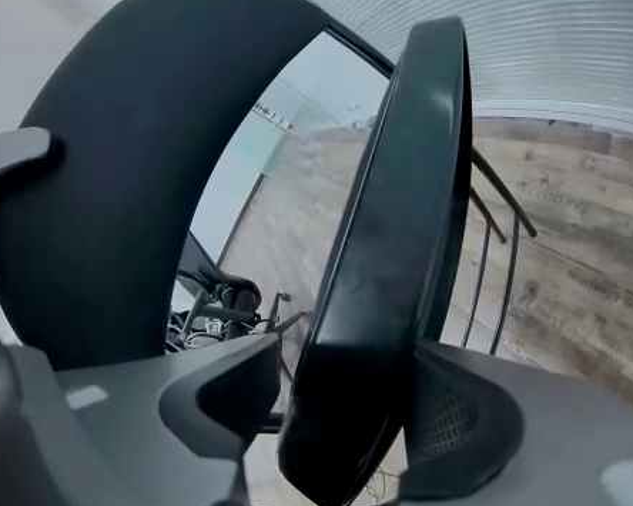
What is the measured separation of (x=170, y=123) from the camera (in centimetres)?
14.0

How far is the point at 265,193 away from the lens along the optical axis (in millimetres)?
3646

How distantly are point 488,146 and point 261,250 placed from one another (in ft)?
8.174

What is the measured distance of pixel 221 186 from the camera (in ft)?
12.142

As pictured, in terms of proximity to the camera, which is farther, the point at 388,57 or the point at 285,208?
the point at 285,208

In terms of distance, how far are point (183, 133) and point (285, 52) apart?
12.8 cm

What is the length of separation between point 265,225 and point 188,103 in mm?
2860

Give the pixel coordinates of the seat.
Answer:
(387, 243)

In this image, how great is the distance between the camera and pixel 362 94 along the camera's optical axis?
1195 millimetres

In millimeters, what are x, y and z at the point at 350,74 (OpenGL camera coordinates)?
(184, 1091, -1059)

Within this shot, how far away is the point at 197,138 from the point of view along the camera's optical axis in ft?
0.501

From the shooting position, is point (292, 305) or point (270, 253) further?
point (270, 253)

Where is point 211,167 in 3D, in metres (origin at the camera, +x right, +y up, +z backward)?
(-0.092, 0.072, -0.171)

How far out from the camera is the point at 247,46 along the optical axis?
0.146 meters

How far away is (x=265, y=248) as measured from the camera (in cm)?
257.9

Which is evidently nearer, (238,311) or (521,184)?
(521,184)

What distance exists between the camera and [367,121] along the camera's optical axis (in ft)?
4.906

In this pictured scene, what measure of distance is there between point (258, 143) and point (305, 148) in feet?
4.602

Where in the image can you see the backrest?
(129,158)
